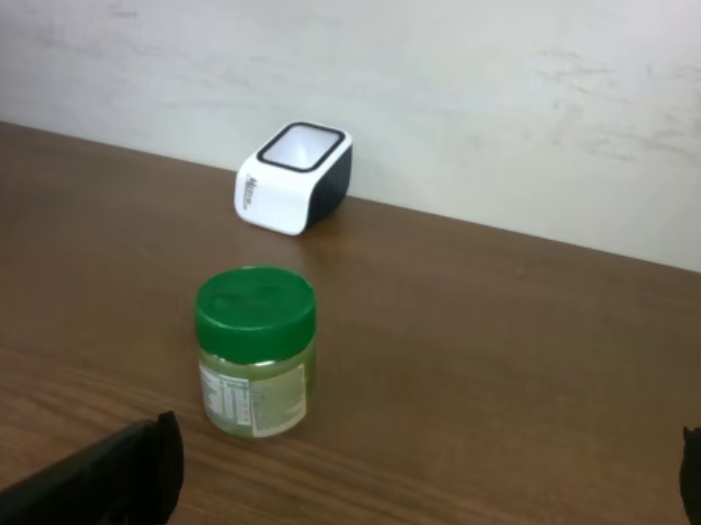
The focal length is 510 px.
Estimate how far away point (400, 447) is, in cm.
31.2
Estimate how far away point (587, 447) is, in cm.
33.2
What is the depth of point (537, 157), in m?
0.571
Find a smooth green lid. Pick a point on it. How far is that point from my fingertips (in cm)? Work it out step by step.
Where the fingertips would meet: pixel (419, 453), depth ≈ 9.5 cm
Smooth green lid: pixel (256, 304), depth ≈ 27.7 cm
Ahead = object depth − fingertip depth = 27.7 − 9.5 = 18.2 cm
Right of the fingertips ≈ -8.9 cm
Down from the fingertips ≈ -1.4 cm
Total distance = √(ahead² + right² + down²) = √(18.2² + (-8.9)² + (-1.4)²) = 20.3 cm
